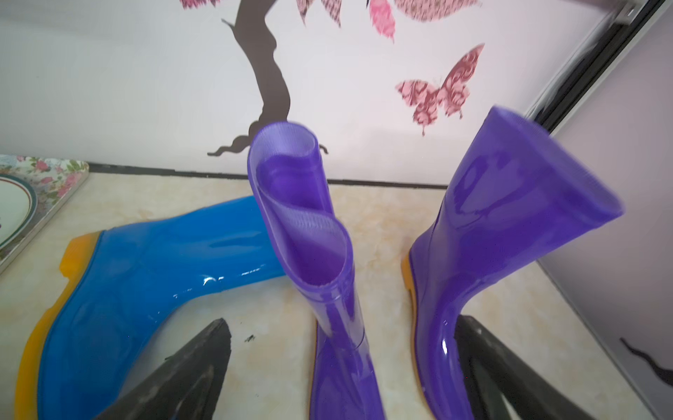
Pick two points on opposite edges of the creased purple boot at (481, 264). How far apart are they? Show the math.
Actual size ~ 28.8 cm
Edge pixels: (414, 357), (564, 151)
Apparent size = sqrt((564 - 414)**2 + (357 - 151)**2) = 255 px
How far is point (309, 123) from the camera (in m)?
0.507
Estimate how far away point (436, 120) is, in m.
0.548
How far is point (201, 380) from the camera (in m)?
0.075
